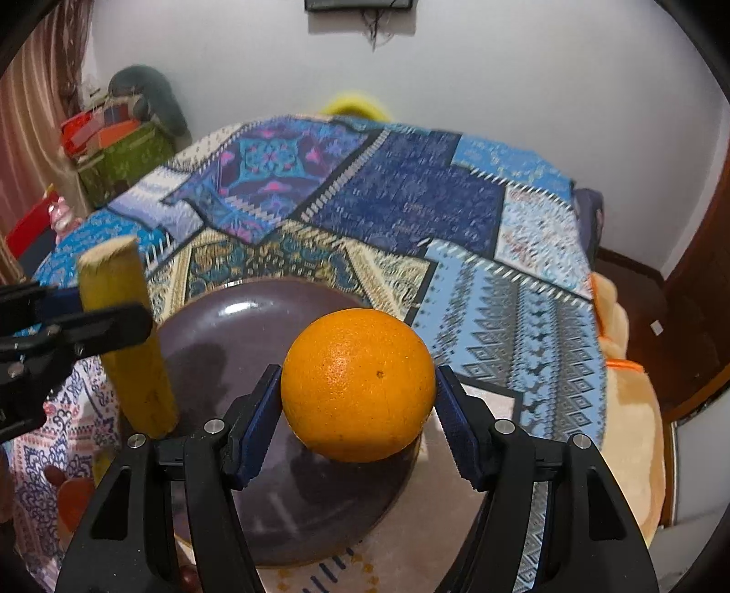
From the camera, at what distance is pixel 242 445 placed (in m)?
0.069

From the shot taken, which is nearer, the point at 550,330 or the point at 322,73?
the point at 550,330

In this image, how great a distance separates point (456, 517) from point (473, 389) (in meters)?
0.085

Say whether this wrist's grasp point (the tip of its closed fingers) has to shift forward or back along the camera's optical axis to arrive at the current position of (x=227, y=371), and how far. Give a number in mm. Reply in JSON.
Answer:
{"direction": "forward", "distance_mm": 40}

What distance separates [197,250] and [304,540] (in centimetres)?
26.8

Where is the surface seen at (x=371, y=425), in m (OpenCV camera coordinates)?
(0.005, 0.042, 0.091)

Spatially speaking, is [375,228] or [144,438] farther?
[375,228]

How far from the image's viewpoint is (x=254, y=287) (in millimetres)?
205

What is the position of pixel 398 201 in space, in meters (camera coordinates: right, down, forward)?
(0.048, -0.117, 0.310)

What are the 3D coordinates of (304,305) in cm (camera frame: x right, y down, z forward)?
(-3.7, 0.2, 19.8)

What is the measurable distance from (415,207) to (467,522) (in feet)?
0.968

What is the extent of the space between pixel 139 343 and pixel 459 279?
0.239 m

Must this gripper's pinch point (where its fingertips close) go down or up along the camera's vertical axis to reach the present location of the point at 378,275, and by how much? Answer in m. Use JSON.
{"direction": "up", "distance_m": 0.060}

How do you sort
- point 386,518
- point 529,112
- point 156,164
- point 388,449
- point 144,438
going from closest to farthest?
point 144,438 → point 388,449 → point 386,518 → point 529,112 → point 156,164

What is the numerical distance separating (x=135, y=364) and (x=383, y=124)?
1.595 feet

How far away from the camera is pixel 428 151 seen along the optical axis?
1.174ft

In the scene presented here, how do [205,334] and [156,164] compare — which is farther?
[156,164]

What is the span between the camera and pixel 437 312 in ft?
0.712

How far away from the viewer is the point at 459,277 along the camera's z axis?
0.243 metres

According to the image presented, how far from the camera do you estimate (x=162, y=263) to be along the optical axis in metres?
0.236

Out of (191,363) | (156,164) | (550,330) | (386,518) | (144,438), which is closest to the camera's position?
(144,438)

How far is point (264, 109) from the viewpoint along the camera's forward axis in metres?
0.994

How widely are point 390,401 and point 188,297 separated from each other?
0.669 ft

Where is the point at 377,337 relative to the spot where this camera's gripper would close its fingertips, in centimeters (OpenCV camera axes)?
(0.7, -2.4, -2.7)

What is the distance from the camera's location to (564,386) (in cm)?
16.0

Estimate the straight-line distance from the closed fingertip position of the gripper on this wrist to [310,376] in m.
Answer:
0.039

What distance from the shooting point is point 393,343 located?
103mm
